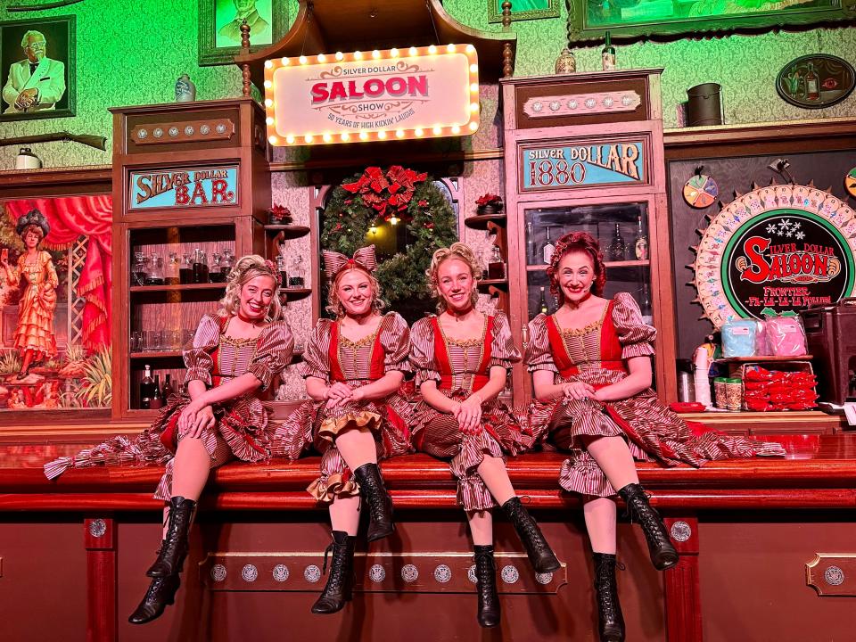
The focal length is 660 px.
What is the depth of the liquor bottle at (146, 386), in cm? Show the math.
Opposite edges: (147, 364), (145, 409)
Physical size ~ 30.2 cm
Apparent size = sqrt((147 - 145)**2 + (409 - 364)**2) = 45 px
Distance from the camera = focal length * physical size / apparent size = 660 * 30.2 / 45 = 442.9 cm
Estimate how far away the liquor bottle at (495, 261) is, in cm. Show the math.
Opposite edges: (496, 244), (496, 279)
Physical size ~ 23.1 cm
Apparent size = 279 - 244 = 35 px
Distance from the camera = focal length * physical size / apparent size = 660 * 23.1 / 35 = 435.6 cm
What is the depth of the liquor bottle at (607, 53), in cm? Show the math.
Opposite edges: (606, 31), (608, 70)
Physical size ~ 26.1 cm
Apparent size = sqrt((608 - 606)**2 + (70 - 31)**2) = 39 px
Distance from the camera = focal length * physical size / apparent size = 660 * 26.1 / 39 = 441.7 cm
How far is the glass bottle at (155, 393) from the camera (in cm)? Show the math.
Opposite edges: (155, 374), (155, 409)
Physical size ~ 23.7 cm
Apparent size = 409 - 374 = 35 px
Distance from the camera = focal length * physical size / apparent size = 660 * 23.7 / 35 = 446.9 cm
